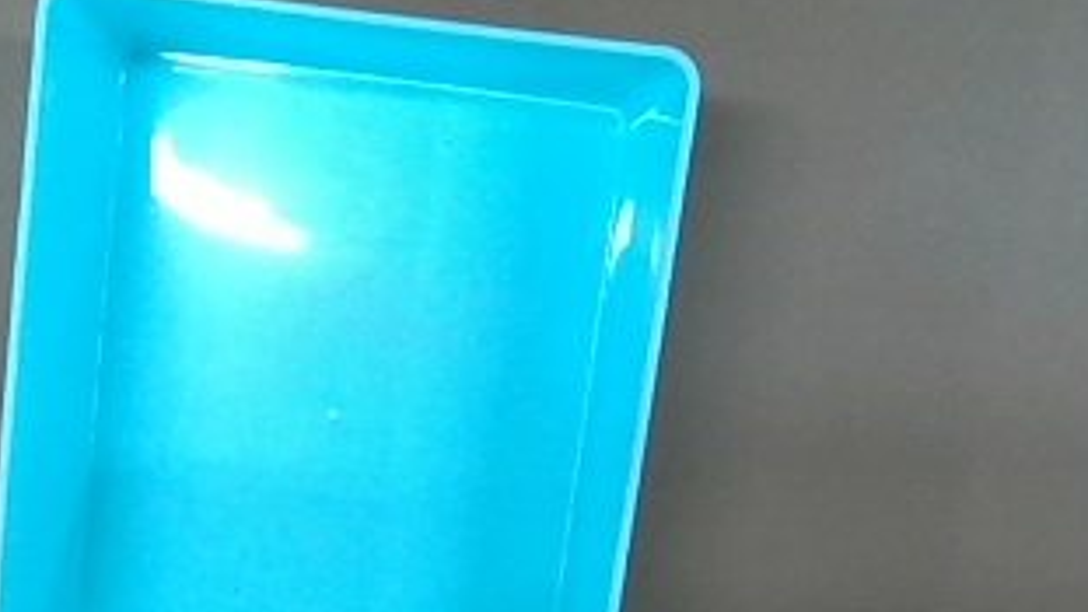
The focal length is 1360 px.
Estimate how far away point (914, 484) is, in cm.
61.1
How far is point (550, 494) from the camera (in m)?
0.613
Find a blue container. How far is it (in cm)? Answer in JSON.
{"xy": [344, 267], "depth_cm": 59.6}
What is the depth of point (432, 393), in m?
0.605
